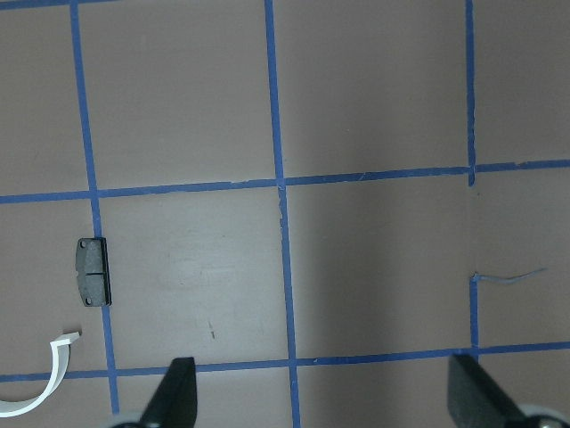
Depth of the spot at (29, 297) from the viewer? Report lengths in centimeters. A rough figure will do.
54
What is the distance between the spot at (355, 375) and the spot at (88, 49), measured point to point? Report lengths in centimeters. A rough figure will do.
53
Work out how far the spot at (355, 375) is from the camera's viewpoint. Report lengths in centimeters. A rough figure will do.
55
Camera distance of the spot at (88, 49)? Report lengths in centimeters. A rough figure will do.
51
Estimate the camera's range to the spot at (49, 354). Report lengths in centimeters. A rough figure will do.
54
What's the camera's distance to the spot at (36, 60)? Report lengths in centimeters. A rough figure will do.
51
